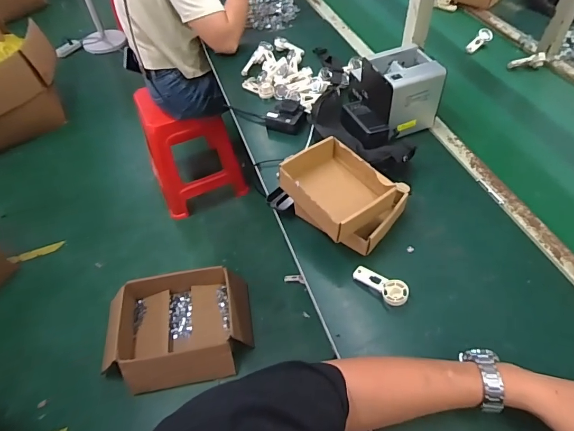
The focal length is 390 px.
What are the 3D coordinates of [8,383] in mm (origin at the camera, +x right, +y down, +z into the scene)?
(-826, 498, 1186)

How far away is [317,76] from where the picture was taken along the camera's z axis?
0.968m

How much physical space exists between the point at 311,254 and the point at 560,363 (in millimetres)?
408

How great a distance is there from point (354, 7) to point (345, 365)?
1220 mm

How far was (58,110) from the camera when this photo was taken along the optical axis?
211.0 cm

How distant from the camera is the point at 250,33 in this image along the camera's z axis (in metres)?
1.222

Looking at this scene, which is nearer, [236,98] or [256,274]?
[236,98]

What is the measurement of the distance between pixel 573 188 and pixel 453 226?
0.300 metres

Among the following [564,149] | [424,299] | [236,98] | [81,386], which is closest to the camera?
[424,299]

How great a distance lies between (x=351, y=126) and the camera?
88.2cm

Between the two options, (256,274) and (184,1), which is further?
(256,274)

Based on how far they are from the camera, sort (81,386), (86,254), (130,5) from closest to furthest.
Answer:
(130,5) → (81,386) → (86,254)

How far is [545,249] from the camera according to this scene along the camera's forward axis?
65.5cm

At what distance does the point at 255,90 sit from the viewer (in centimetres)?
101.1

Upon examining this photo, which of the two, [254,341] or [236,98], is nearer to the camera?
[236,98]

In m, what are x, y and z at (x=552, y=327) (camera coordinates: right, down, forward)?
(0.409, 0.172, 0.580)

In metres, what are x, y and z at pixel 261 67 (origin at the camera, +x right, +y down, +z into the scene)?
(-0.069, -0.405, 1.057)

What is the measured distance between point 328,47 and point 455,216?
0.659m

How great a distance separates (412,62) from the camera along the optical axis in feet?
2.748

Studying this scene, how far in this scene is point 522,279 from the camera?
2.056 feet

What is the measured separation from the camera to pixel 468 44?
1098 mm

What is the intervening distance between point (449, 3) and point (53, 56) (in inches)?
79.16

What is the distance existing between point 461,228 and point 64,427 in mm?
1243
